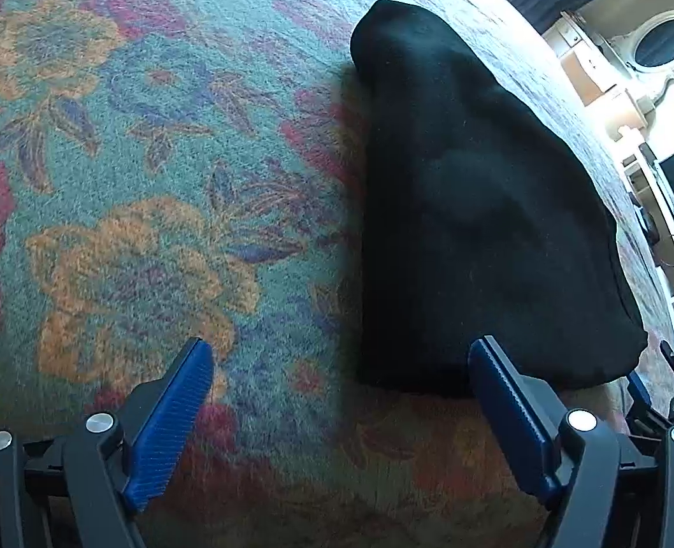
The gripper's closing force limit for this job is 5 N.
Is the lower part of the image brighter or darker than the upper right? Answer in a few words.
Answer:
Darker than the upper right.
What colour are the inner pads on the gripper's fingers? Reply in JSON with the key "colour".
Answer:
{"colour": "blue"}
how far apart the folded black pants at (x=480, y=208) and the point at (x=203, y=476)
Answer:
14.8 cm
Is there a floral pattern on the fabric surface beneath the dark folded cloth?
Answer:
Yes, the fabric surface has a floral pattern.
What's the depth of the folded black pants at (x=480, y=208) in this frame?
Answer:
16.1 cm
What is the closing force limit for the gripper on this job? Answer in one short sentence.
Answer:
The closing force limit is 5 N.
